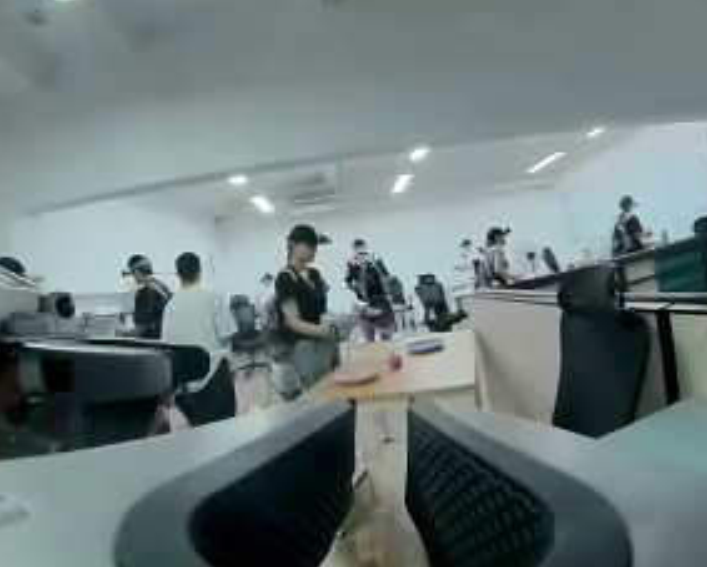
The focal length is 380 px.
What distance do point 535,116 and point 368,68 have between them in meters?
1.362

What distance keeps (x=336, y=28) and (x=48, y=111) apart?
8.222 feet

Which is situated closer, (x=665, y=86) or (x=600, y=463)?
(x=600, y=463)

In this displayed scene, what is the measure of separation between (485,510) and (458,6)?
3.225 meters

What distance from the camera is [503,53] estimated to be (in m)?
2.389

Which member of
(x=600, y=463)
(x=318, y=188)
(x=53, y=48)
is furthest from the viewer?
(x=318, y=188)

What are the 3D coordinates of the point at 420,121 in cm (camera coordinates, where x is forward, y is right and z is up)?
(251.1, 49.0, 117.9)

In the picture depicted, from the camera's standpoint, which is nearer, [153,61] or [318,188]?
[153,61]

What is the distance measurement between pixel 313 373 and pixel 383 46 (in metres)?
2.330

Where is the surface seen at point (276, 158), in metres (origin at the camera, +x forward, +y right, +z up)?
(2.524, -0.562, 0.874)

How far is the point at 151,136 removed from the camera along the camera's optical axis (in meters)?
2.492

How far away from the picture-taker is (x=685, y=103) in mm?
2425

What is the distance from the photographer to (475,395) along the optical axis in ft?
4.912

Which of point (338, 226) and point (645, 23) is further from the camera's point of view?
point (338, 226)

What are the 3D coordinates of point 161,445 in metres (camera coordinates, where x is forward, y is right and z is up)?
(0.076, -0.041, -0.036)

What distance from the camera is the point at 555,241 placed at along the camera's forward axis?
524.2cm

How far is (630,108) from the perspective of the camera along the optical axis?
2462 mm

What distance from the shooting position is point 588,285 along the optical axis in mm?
1058

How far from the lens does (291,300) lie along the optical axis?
92.20 inches

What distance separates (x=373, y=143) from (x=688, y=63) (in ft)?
10.304

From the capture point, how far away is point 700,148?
3.672 metres

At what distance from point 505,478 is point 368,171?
5028 millimetres

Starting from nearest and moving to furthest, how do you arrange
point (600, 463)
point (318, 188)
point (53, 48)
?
point (600, 463), point (53, 48), point (318, 188)
